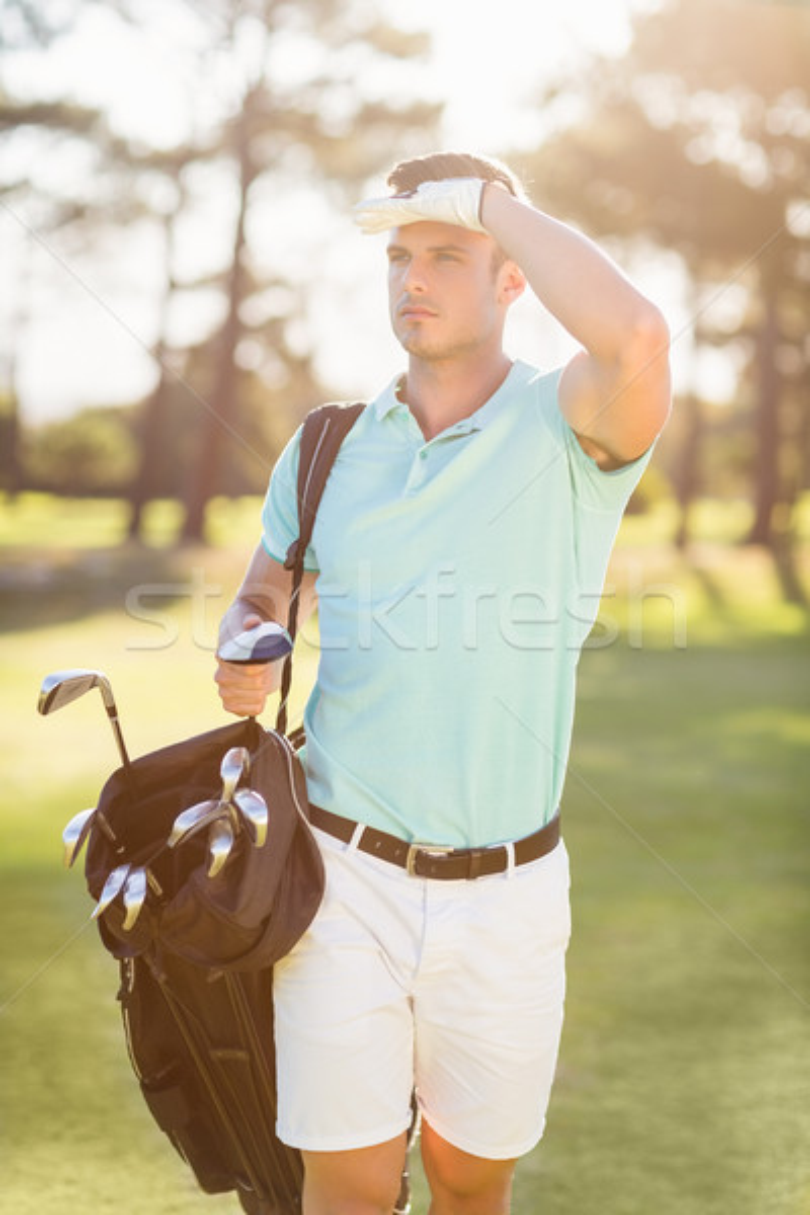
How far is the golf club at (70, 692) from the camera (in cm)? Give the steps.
Edge pixels: (37, 702), (129, 759)
True span: about 18.2 cm
Apparent span = sqrt((129 - 37)^2 + (759 - 702)^2) = 108 px
Focal length: about 1540 px
Depth = focal length * true span / apparent span = 1540 * 18.2 / 108 = 259.5 cm
